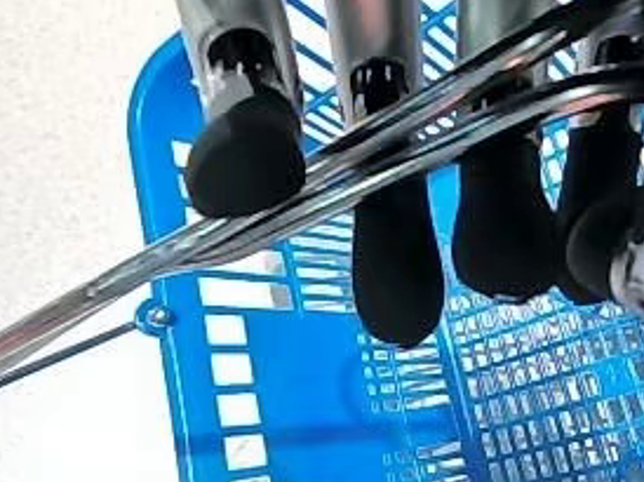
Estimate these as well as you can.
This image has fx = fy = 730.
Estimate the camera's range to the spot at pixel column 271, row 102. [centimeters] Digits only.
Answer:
11.3
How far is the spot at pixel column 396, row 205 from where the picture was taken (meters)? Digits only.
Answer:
0.130
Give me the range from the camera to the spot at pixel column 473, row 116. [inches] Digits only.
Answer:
4.4
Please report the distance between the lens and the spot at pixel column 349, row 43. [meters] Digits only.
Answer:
0.135
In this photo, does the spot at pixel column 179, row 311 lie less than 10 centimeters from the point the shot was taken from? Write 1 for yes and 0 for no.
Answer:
0
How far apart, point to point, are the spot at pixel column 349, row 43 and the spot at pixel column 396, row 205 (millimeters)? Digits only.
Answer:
31
